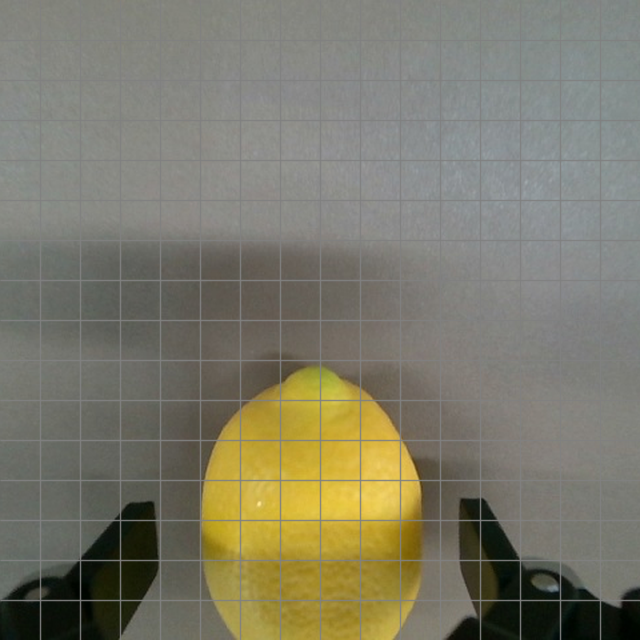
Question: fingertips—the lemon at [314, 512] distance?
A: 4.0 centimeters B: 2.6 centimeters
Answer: A

